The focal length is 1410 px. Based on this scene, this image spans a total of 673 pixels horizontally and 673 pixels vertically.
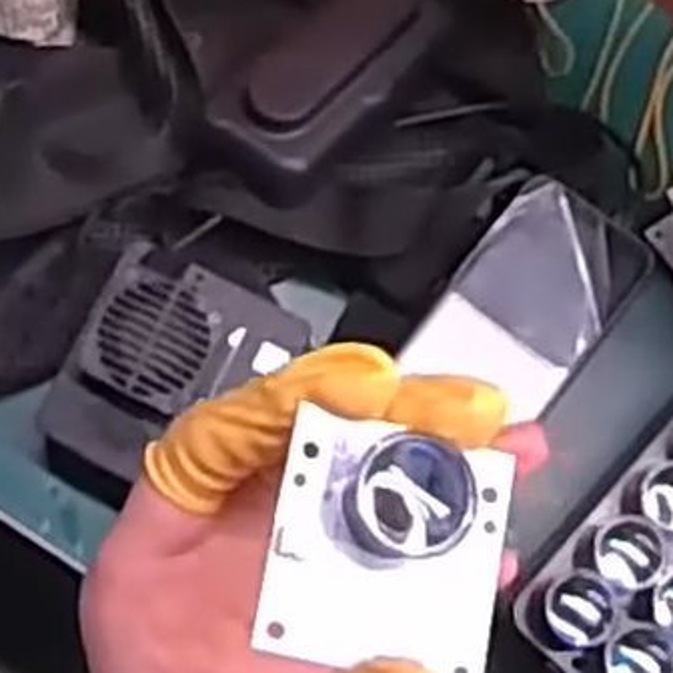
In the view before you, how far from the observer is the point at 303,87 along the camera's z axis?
0.495 meters

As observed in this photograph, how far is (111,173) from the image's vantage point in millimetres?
503

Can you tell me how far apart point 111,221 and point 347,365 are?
10.15 inches

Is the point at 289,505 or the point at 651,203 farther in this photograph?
the point at 651,203

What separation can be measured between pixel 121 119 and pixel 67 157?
0.078 ft

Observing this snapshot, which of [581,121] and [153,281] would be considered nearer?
[153,281]

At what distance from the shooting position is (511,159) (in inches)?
20.80

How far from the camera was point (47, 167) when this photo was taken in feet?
1.622

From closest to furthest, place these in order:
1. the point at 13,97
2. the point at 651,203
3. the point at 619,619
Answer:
the point at 619,619 < the point at 13,97 < the point at 651,203

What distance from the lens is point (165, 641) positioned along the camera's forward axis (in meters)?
0.290

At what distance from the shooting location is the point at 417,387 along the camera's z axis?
10.75 inches

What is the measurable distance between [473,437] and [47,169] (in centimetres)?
26.9

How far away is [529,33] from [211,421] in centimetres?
31.4

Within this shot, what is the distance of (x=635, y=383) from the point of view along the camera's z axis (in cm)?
53.4

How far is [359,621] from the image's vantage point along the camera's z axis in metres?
0.262

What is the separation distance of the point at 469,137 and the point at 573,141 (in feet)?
0.140

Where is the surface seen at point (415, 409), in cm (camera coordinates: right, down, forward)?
(1.5, 1.4, 27.2)

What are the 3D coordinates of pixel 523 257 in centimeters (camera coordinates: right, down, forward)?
(6.3, -2.7, 47.9)

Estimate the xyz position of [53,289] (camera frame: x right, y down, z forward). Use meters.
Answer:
(-0.103, -0.017, 0.509)

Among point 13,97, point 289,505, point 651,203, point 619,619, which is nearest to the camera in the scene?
point 289,505

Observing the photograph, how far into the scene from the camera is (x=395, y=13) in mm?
515

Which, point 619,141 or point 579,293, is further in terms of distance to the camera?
point 619,141

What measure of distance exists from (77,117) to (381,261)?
120 millimetres
